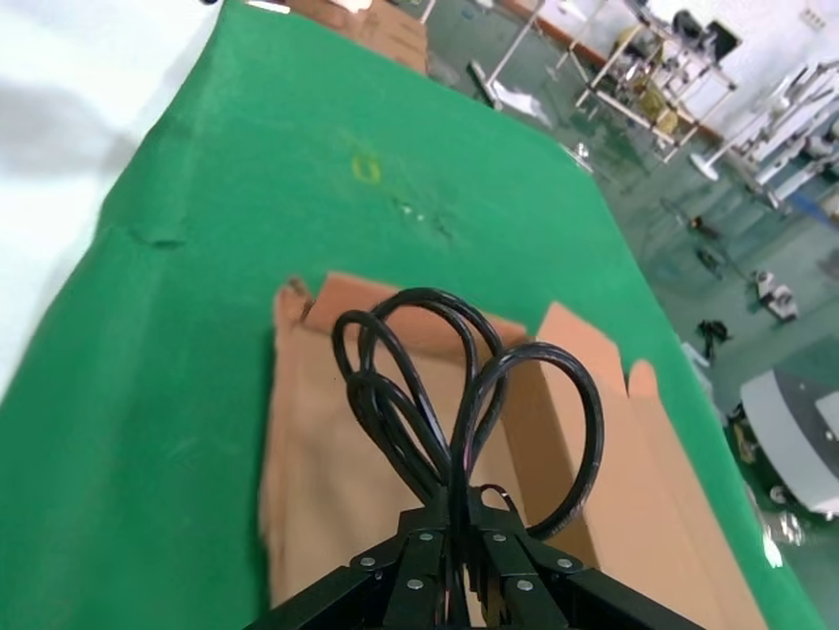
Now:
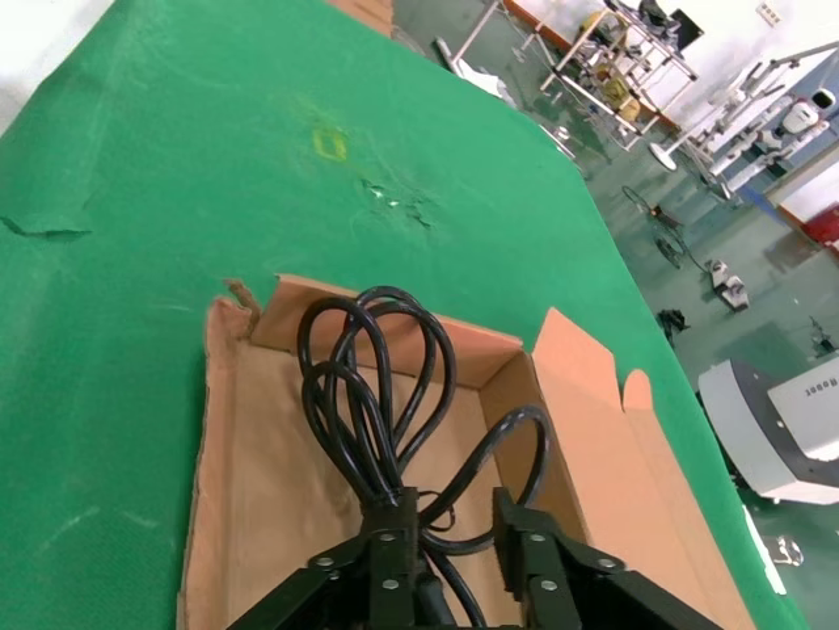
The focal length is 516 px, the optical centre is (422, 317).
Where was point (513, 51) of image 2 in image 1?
[547, 70]
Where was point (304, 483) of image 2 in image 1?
[346, 432]
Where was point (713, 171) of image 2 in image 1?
[759, 180]
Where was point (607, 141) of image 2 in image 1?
[645, 153]
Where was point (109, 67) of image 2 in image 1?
[196, 117]
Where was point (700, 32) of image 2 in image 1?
[738, 41]
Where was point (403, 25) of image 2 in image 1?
[438, 50]
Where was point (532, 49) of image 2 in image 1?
[567, 67]
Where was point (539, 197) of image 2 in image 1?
[556, 209]
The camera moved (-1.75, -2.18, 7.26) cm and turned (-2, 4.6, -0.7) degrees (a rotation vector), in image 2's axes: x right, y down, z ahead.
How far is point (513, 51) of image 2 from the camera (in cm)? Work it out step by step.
Same point in image 1: (547, 70)
Lens distortion: small
Corrected for the turn = (547, 70) rotated by (2, -4.6, 0.7) degrees = (509, 53)
Shift in x = 509 − 513 = -4 px, too small to triangulate
Estimated depth ≈ 416.7 cm
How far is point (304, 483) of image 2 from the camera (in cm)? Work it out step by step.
Same point in image 1: (346, 432)
Lens distortion: small
Corrected for the turn = (346, 432) rotated by (2, -4.6, 0.7) degrees = (302, 414)
Shift in y = 414 − 483 = -69 px
Pixels from centre = 414 − 317 = 97 px
Depth = (focal length × move down − pixels from centre × move ahead) / shift = (516 × (-2.18) − 97 × 7.26) / (-69) = (-1124.88 − 704.22) / (-69) = -1829.1 / (-69) = 26.5 cm
